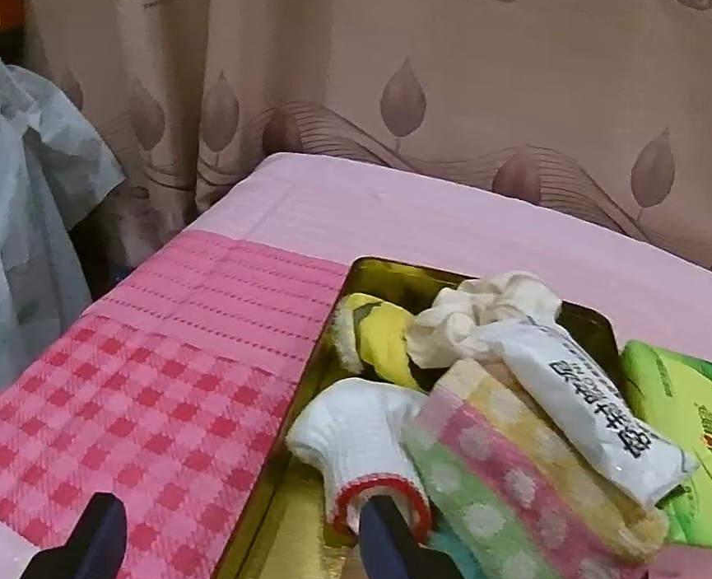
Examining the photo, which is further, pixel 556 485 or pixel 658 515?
pixel 556 485

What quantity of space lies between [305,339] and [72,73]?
2.010 feet

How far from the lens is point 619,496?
15.6cm

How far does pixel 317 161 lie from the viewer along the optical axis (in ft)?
1.90

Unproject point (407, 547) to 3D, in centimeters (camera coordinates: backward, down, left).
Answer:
(-9.2, 5.1, -1.2)

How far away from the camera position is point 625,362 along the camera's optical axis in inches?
10.33

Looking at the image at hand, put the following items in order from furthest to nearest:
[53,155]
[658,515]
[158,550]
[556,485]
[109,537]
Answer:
[53,155]
[158,550]
[556,485]
[658,515]
[109,537]

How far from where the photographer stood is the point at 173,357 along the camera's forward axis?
0.995ft

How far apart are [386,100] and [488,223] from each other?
183mm

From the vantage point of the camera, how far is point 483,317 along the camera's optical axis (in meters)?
0.25

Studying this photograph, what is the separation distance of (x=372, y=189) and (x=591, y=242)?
0.24 meters

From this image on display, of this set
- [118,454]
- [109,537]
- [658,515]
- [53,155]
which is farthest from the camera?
[53,155]

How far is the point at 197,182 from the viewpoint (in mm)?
568

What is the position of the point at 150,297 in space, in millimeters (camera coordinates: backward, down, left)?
(-350, 4, 150)

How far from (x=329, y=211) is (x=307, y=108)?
180 mm

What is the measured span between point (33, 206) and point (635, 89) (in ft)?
2.57

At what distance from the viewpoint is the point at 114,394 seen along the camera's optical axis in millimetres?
271

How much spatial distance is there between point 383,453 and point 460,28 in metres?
0.45

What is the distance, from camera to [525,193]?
0.55 meters

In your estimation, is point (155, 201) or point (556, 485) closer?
point (556, 485)

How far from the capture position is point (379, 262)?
1.063 ft

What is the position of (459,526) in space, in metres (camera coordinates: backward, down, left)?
(-0.191, 0.095, -0.047)

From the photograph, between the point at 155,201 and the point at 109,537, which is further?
the point at 155,201
